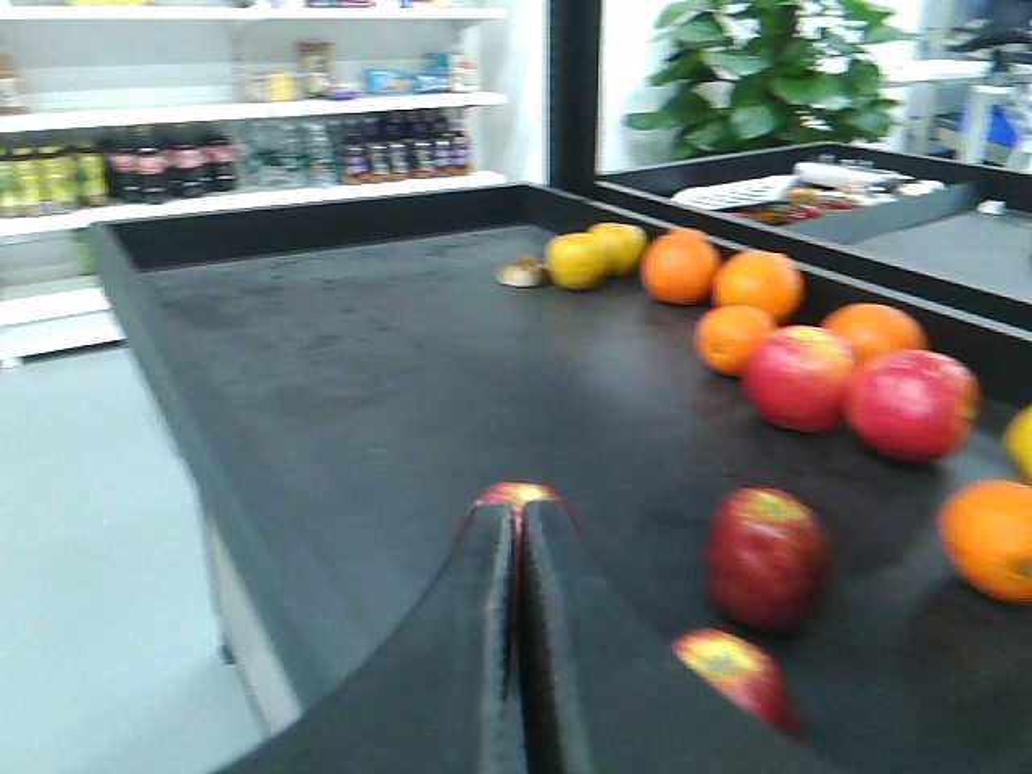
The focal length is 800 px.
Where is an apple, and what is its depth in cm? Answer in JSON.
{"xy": [911, 399], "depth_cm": 63.9}
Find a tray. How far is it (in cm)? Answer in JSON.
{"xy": [345, 371], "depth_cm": 83.7}
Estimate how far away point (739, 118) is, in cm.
251.8
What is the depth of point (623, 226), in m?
1.155
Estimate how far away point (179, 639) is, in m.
1.410
